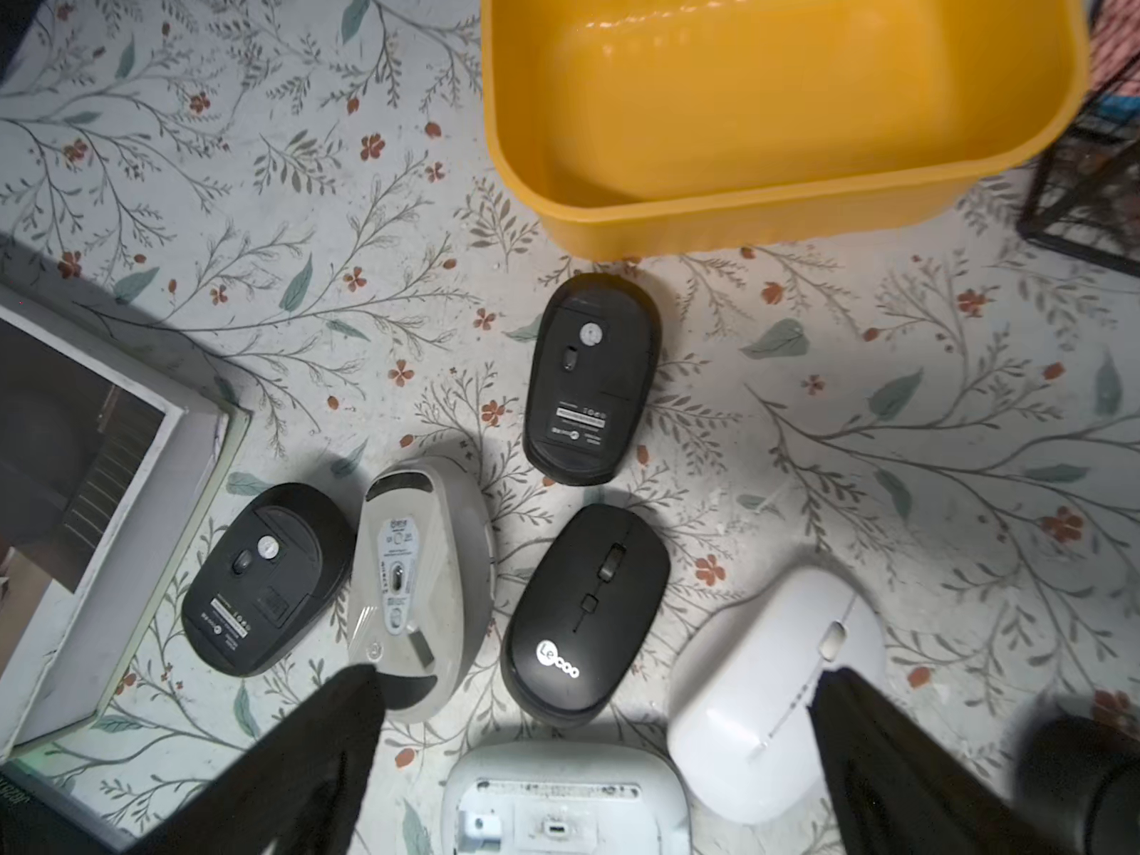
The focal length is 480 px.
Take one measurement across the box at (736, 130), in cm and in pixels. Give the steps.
Physical span: about 23.4 cm
Edges: (485, 130), (1064, 130)
Span in the image = 1064 - 485 = 579 px
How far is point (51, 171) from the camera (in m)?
0.32
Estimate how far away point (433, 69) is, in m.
0.30
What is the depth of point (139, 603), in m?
0.26
